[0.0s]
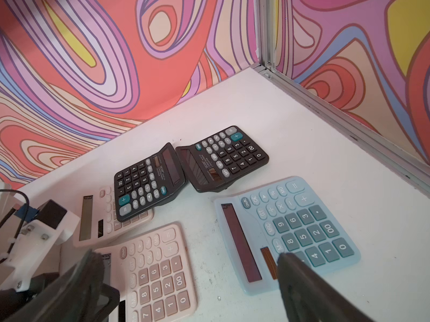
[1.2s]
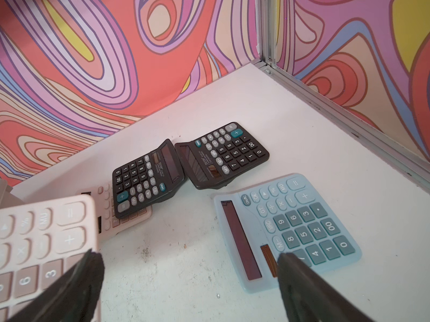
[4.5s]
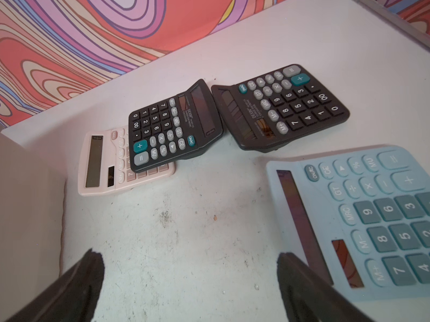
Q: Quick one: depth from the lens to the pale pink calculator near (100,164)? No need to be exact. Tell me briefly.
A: I'd say 28 cm.
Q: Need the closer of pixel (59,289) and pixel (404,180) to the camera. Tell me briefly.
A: Pixel (59,289) is in front.
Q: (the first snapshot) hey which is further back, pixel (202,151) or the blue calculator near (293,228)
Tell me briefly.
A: pixel (202,151)
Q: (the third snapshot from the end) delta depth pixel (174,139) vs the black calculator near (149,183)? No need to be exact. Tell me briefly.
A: 10 cm.
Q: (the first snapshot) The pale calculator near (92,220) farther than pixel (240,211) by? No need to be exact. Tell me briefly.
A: Estimated 6 cm.
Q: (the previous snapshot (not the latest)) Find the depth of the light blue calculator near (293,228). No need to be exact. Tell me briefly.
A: Looks like 25 cm.
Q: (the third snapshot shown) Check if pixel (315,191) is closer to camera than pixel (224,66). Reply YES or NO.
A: YES
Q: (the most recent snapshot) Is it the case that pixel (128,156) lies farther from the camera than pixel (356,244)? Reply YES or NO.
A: YES
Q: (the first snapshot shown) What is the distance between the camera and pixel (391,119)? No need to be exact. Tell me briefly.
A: About 34 cm from the camera.
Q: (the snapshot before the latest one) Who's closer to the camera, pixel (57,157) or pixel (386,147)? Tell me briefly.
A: Pixel (386,147) is closest.
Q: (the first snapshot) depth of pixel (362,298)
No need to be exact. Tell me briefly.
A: Its depth is about 22 cm.
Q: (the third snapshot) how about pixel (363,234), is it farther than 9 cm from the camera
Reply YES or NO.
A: YES
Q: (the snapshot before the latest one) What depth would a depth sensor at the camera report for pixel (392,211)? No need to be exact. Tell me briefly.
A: The camera is 26 cm from pixel (392,211).
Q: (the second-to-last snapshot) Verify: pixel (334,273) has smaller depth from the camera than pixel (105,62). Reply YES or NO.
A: YES
